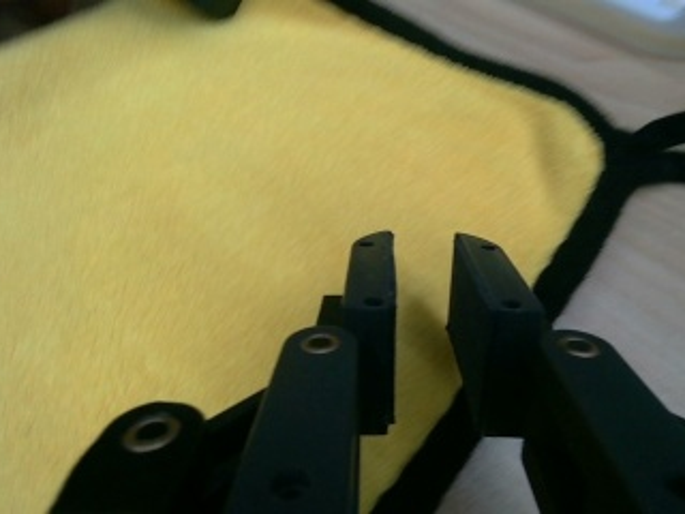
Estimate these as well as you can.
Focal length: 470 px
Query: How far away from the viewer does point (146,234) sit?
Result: Estimated at 14.3 cm.
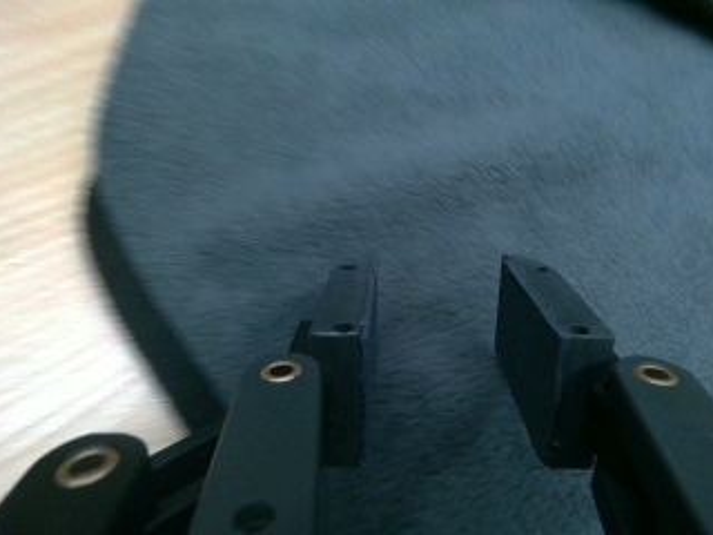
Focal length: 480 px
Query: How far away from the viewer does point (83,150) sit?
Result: Estimated at 14.0 cm.
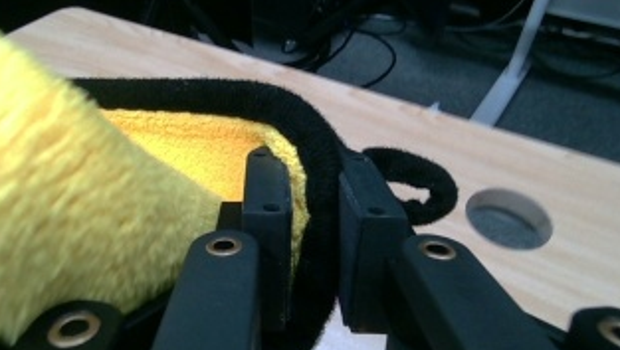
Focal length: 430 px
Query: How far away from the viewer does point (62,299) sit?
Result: Estimated at 5.9 cm.
